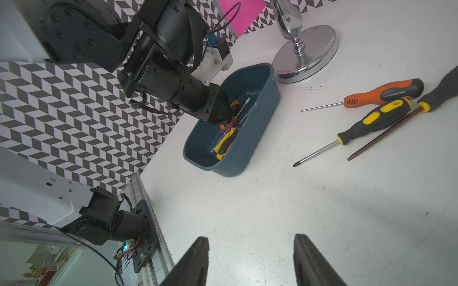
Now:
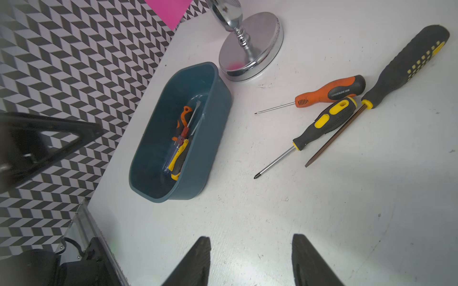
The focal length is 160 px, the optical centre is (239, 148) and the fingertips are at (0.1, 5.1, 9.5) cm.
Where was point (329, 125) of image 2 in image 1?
[378, 122]
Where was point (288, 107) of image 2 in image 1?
[336, 107]
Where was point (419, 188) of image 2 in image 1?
out of view
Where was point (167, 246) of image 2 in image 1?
[203, 214]
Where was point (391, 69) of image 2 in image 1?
[455, 74]
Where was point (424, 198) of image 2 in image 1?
out of view
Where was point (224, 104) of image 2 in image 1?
[273, 101]
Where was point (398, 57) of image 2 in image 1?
out of view
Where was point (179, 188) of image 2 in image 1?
[223, 164]
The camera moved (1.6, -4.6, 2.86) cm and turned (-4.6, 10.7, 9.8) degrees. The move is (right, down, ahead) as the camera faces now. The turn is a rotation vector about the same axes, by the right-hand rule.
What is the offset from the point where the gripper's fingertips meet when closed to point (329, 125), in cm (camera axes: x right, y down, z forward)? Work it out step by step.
In image 1: (378, 122)
Lens distortion: small
With the camera's turn undone = (378, 122) rotated by (4.6, -10.7, -9.8) degrees = (328, 94)
Parallax in y = 94 − 125 = -31 px
Pixels from centre = 94 − 148 = -54 px
Depth = (focal length × move down − pixels from centre × move ahead) ÷ parallax = (160 × (-4.6) − (-54) × 2.86) ÷ (-31) = (-736 − (-154.44)) ÷ (-31) = -581.56 ÷ (-31) = 18.8 cm
Right of the camera ≈ 10.4 cm
Down from the camera ≈ -2.6 cm
From the fingertips = (right, down, depth) − fingertips = (10.4, -2.6, 18.8) − (0.1, 5.1, 9.5) = (10.3, -7.7, 9.3) cm
Between the fingers? no
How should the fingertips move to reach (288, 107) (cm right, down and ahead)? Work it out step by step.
In image 1: (336, 107)
Lens distortion: small
With the camera's turn undone = (336, 107) rotated by (4.6, -10.7, -9.8) degrees = (292, 84)
Parallax in y = 84 − 107 = -23 px
Pixels from centre = 84 − 148 = -64 px
Depth = (focal length × move down − pixels from centre × move ahead) ÷ parallax = (160 × (-4.6) − (-64) × 2.86) ÷ (-23) = (-736 − (-183.04)) ÷ (-23) = -552.96 ÷ (-23) = 24.0 cm
Right of the camera ≈ 7.3 cm
Down from the camera ≈ -5.8 cm
From the fingertips = (right, down, depth) − fingertips = (7.3, -5.8, 24.0) − (0.1, 5.1, 9.5) = (7.2, -10.9, 14.5) cm
Between the fingers? no
